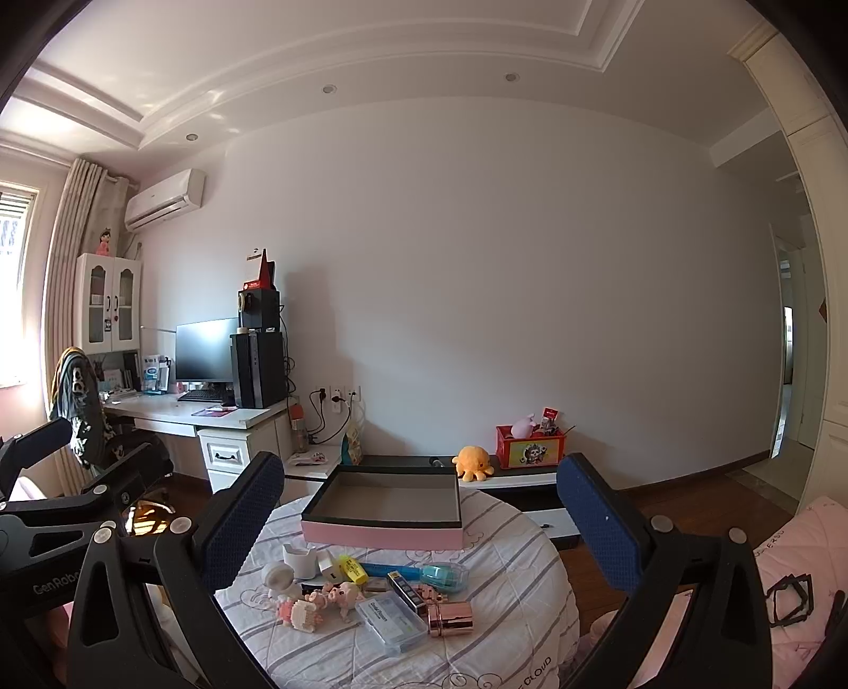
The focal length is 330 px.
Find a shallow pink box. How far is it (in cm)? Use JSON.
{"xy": [382, 533], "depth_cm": 49.8}
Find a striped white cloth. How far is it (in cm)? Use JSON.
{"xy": [509, 626], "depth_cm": 30.3}
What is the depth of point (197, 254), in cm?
178.6
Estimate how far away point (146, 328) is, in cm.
186.5
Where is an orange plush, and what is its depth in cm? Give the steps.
Location: (474, 462)
Opposite edges: (465, 446), (479, 481)
Size in pixels = √((479 − 465)² + (481 − 446)²) = 38 px
Actual size ≈ 17.7 cm
Depth = focal length × actual size / size in pixels = 330 × 17.7 / 38 = 153.7 cm
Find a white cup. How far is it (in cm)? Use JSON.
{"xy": [300, 561], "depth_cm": 40.4}
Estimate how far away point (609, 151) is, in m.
1.55
